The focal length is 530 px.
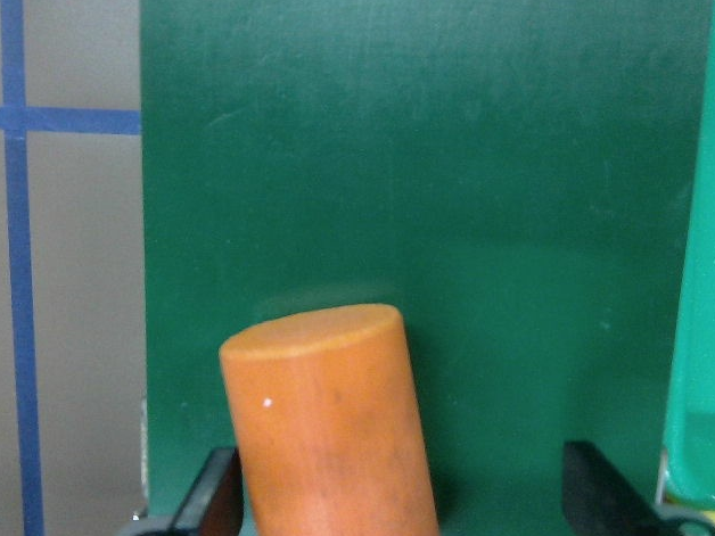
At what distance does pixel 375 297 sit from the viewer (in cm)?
15.0

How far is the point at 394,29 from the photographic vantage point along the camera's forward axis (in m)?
0.140

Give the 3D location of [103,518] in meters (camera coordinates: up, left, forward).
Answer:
(-0.117, 0.118, 0.246)

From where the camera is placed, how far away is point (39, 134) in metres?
0.225

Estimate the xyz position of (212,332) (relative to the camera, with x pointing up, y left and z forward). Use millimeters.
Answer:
(-19, 43, 155)

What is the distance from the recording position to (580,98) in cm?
13.7

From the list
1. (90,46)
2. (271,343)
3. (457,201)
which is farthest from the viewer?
(90,46)

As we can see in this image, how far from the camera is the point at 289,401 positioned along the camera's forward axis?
11.8 centimetres

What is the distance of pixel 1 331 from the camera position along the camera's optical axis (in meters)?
0.238

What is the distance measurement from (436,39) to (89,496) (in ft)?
0.806

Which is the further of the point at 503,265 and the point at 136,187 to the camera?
the point at 136,187

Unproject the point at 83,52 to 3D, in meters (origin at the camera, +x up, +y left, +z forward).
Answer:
(0.089, 0.114, 0.218)

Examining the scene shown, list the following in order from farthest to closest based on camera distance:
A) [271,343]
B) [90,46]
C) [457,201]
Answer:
[90,46]
[457,201]
[271,343]

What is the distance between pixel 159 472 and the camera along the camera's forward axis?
162mm

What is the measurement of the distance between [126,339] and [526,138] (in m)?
0.186

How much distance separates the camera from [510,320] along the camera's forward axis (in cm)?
14.7

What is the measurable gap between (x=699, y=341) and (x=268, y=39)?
198mm

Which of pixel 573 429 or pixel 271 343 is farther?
pixel 573 429

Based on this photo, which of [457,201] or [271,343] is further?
[457,201]

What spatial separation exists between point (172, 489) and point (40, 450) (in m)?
0.123

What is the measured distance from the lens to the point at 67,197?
227 millimetres

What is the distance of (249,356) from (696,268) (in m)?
0.181

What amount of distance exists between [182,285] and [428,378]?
0.076 m
